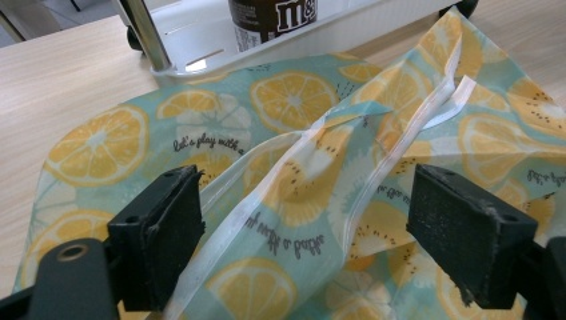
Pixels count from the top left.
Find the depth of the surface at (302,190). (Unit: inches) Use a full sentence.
The depth of the surface at (302,190) is 4.7 inches.
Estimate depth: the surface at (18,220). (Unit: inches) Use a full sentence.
The distance between the lens and the surface at (18,220) is 7.6 inches.
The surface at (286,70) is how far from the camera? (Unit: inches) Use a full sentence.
The distance between the lens and the surface at (286,70) is 7.3 inches.
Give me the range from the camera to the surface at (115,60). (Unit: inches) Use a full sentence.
The surface at (115,60) appears at a camera distance of 11.6 inches.
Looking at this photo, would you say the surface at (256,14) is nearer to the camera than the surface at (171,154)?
no
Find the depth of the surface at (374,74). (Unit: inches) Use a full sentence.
From the viewpoint of this photo, the surface at (374,74) is 7.4 inches away.
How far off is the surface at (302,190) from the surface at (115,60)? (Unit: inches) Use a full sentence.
The direct distance between the surface at (115,60) and the surface at (302,190) works out to 10.8 inches.
